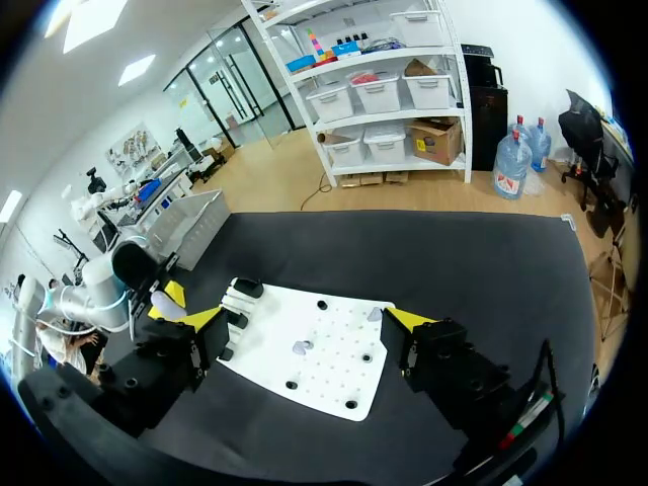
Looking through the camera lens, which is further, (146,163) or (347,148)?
(146,163)

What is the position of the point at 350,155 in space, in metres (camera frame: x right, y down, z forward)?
(0.304, -0.627, 1.566)

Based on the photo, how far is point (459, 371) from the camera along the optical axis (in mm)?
44

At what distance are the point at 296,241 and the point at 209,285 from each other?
220 millimetres

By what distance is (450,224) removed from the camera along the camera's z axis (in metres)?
0.299

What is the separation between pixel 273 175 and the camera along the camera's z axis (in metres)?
2.439

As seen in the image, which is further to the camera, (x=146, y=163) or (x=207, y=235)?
(x=146, y=163)

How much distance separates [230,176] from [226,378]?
3217mm

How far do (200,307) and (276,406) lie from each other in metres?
0.267

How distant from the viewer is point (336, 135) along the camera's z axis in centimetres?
155.0

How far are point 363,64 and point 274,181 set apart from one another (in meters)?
1.552

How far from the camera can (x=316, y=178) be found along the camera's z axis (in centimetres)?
204.3

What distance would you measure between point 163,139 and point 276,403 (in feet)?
16.250

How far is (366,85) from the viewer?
103.7 cm

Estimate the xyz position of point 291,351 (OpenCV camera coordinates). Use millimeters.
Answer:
(-28, 157, 260)

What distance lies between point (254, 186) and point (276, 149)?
942mm

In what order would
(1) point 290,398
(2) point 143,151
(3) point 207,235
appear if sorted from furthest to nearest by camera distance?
1. (2) point 143,151
2. (3) point 207,235
3. (1) point 290,398

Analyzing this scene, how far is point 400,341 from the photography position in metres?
0.077

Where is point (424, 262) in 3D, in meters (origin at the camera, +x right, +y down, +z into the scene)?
(0.163, 0.039, 0.278)

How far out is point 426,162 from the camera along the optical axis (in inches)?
53.01

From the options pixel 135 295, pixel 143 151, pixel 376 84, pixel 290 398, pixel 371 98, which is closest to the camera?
pixel 290 398

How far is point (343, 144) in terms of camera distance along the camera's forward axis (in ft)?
4.894

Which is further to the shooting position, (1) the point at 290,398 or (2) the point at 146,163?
(2) the point at 146,163
